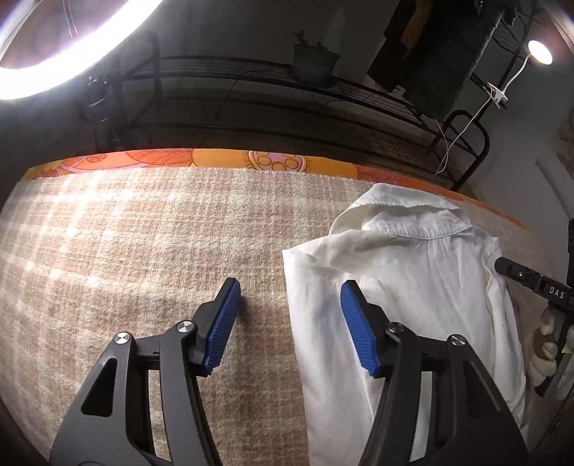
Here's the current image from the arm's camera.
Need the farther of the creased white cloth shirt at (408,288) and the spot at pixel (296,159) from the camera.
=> spot at pixel (296,159)
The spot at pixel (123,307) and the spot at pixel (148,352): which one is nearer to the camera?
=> spot at pixel (148,352)
